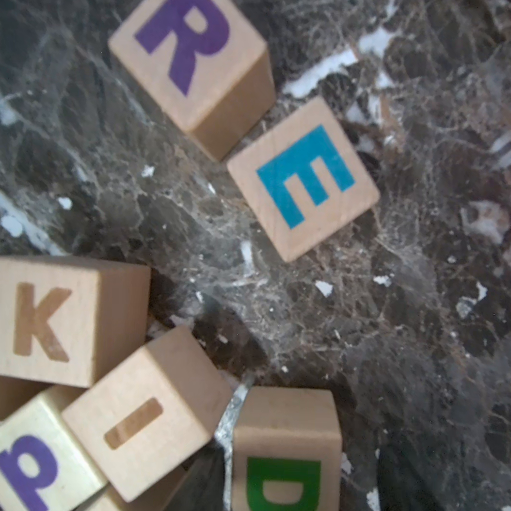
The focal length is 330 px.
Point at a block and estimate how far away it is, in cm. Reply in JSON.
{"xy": [185, 43], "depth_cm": 8.1}
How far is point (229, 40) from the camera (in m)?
0.080
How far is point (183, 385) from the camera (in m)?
0.091
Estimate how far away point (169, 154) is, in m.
0.112
